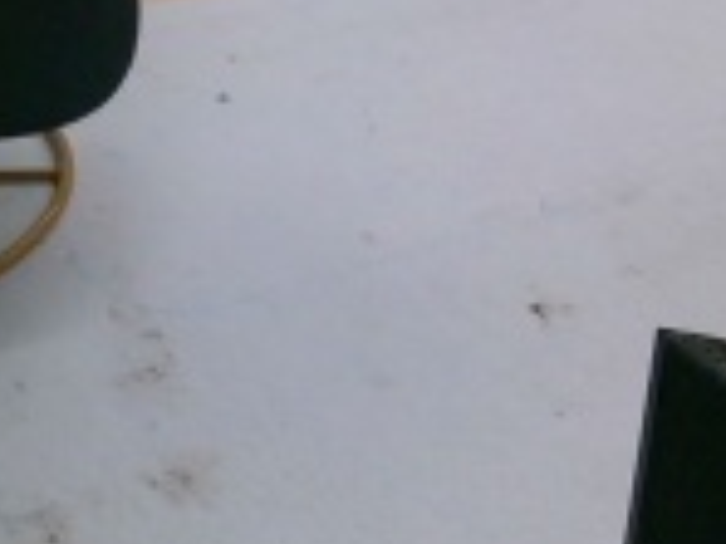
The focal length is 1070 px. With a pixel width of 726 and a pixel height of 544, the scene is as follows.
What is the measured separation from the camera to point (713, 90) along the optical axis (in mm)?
462

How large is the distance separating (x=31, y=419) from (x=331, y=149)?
16.8 centimetres

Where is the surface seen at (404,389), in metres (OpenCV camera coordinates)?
(0.010, 0.032, 0.293)

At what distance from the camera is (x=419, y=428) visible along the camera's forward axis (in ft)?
0.927

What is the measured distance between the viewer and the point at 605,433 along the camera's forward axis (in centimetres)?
29.0

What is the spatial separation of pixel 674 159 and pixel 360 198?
0.121 m

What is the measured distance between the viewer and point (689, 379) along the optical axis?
0.330ft

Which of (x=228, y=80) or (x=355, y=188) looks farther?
(x=228, y=80)

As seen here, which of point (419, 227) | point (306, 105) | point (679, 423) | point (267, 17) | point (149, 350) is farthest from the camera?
point (267, 17)

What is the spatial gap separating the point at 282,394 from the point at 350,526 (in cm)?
4.7

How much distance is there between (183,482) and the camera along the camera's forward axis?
25.5 centimetres

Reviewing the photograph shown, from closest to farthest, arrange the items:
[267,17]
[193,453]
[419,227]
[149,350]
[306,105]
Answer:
[193,453] → [149,350] → [419,227] → [306,105] → [267,17]

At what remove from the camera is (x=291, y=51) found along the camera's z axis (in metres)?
0.453

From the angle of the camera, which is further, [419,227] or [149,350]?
[419,227]

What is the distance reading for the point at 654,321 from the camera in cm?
33.3

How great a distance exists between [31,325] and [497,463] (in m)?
0.133

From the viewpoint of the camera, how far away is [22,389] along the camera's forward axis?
10.75 inches

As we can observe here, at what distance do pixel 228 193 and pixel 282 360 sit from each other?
8.6 centimetres

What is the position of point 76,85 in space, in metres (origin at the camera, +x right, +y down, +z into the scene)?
(-0.068, -0.044, 0.247)

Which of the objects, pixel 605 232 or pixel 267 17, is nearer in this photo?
pixel 605 232

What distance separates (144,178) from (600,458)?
17.6 centimetres

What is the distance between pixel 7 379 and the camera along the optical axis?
10.85 inches

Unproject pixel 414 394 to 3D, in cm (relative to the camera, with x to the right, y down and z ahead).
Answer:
(1.3, 3.3, 29.3)
